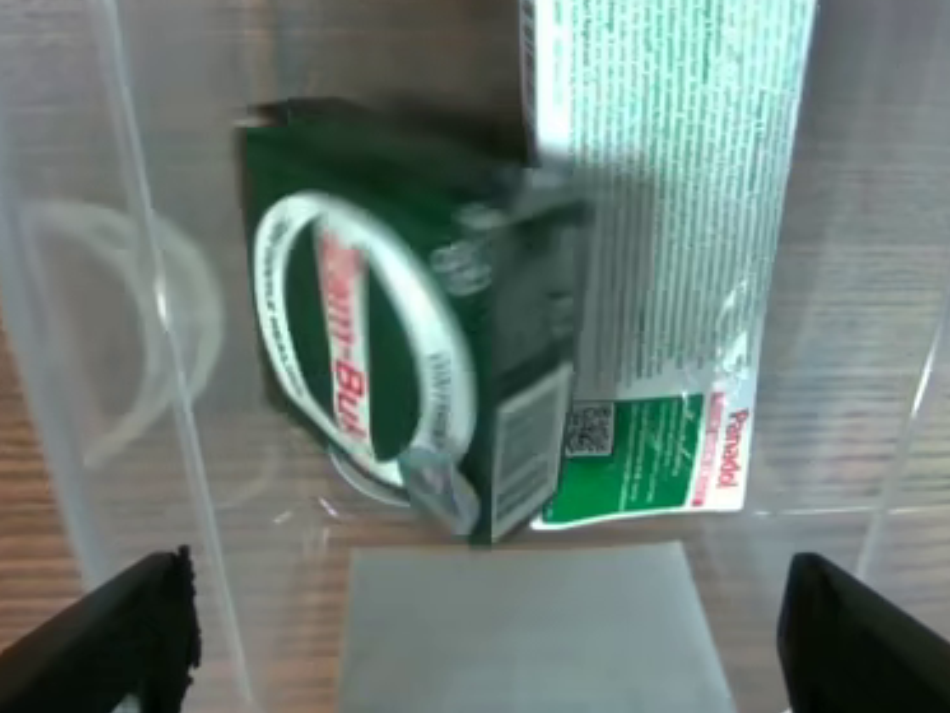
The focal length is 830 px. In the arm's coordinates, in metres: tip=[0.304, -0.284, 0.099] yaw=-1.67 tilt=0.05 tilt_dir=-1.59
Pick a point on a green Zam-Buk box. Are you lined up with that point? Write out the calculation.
Green Zam-Buk box: at (416, 238)
Spot straight below the gripper: (476, 360)
Gap right in the image: about -0.009 m
Gap up in the image: about 0.022 m
Image right, in the arm's axes = (cos(yaw), sin(yaw)) = (cos(-1.67), sin(-1.67)) = (-0.099, -0.995)
Image up, in the arm's axes = (-sin(yaw), cos(yaw)) = (0.995, -0.099)
Move = gap right * image right + gap up * image up = -0.009 * (-0.099, -0.995) + 0.022 * (0.995, -0.099) = (0.023, 0.007) m
New position = tip + move = (0.304, -0.284) + (0.023, 0.007) = (0.327, -0.277) m
Distance to move = sqrt(0.023^2 + 0.007^2) = 0.024 m
Lined up (within 0.02 m)? 0.024 >= 0.02, so no
